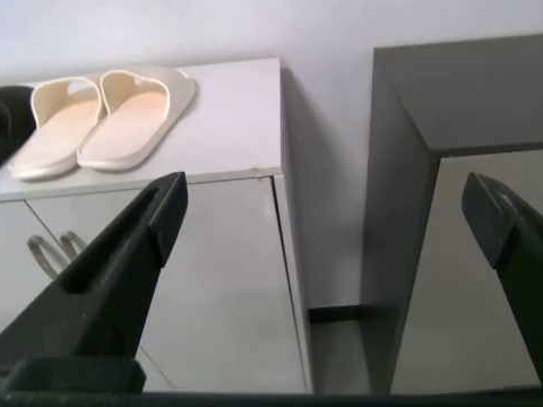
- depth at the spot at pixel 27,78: 62 cm
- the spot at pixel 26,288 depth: 53 cm
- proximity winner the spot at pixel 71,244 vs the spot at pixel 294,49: The spot at pixel 71,244
